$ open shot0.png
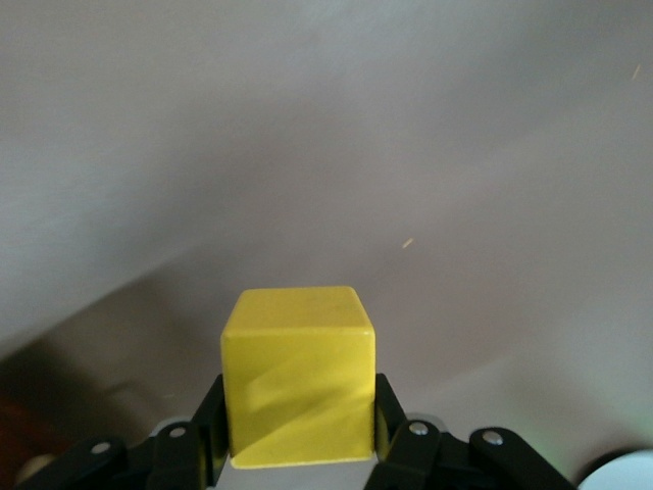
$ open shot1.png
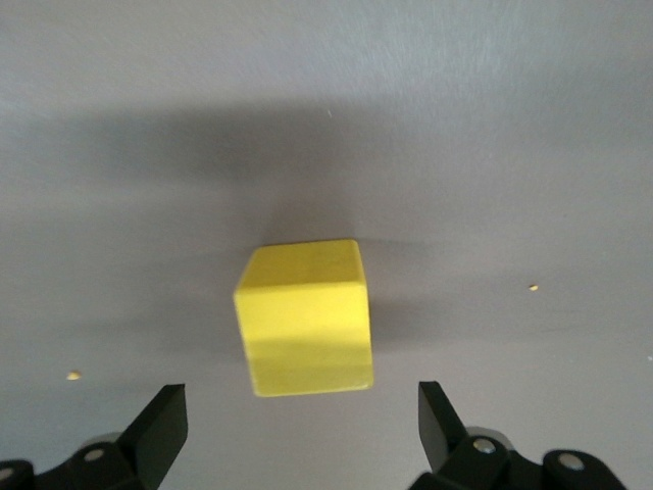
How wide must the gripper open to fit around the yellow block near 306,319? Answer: 5.3 centimeters
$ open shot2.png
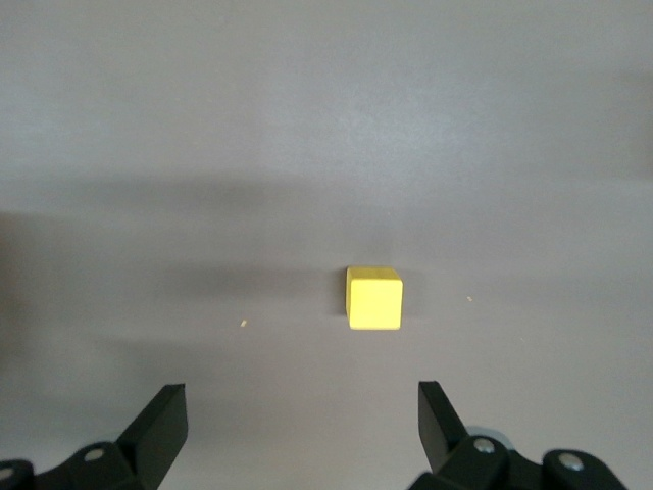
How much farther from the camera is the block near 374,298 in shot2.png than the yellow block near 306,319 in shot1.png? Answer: 22.2 centimeters
